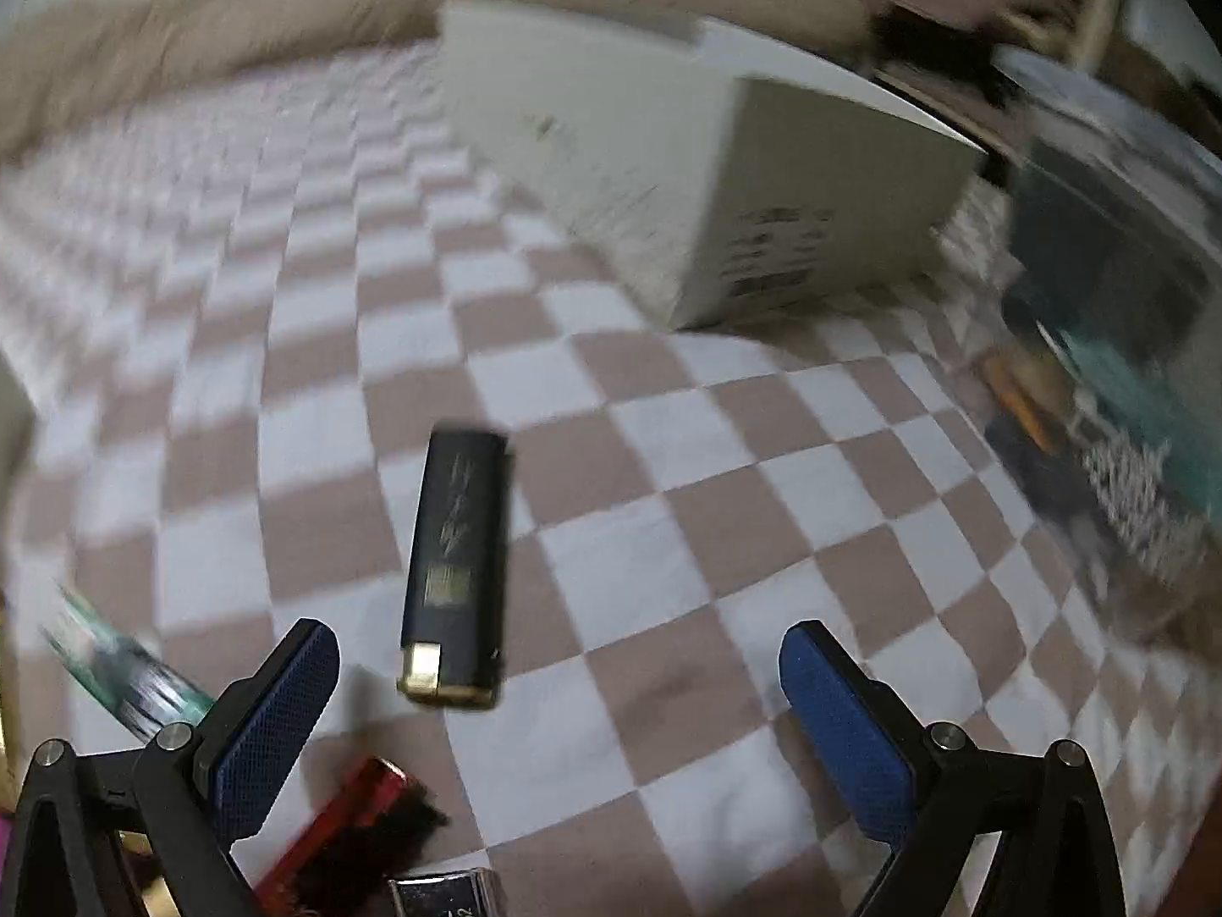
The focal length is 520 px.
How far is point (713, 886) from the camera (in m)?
0.091
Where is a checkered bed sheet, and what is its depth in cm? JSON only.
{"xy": [239, 290], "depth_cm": 20.1}
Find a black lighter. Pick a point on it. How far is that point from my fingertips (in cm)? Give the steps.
Where the fingertips would meet: at (566, 618), depth ≈ 12.9 cm
Black lighter: at (455, 581), depth ≈ 12.6 cm
Ahead = object depth - fingertip depth = 12.6 - 12.9 = -0.3 cm
Right of the fingertips ≈ -2.8 cm
Down from the fingertips ≈ -1.0 cm
Straight-line distance = √(ahead² + right² + down²) = √((-0.3)² + (-2.8)² + (-1.0)²) = 3.0 cm
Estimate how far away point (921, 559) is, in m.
0.153
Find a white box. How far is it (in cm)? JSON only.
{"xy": [737, 176], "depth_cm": 15.6}
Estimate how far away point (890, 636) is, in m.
0.135
